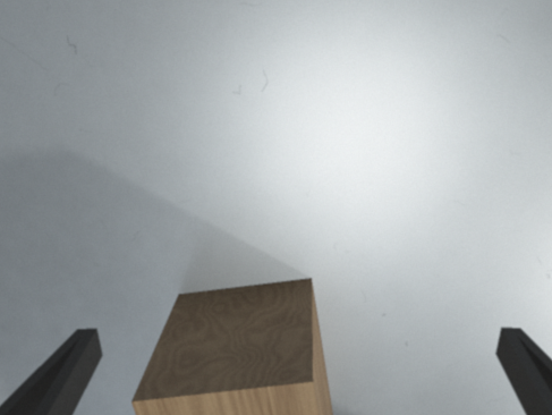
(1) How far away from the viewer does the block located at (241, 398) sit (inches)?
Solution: 5.8in.
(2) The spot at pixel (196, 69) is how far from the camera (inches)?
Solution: 6.8in.
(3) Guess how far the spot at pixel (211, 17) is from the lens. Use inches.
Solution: 6.5in.
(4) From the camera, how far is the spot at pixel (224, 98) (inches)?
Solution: 6.9in.
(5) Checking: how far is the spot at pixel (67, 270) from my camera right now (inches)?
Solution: 8.0in.
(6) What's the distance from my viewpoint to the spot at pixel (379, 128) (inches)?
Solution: 6.9in.
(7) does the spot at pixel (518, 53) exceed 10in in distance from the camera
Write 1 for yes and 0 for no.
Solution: 0
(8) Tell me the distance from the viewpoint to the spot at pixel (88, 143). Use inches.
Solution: 7.2in.
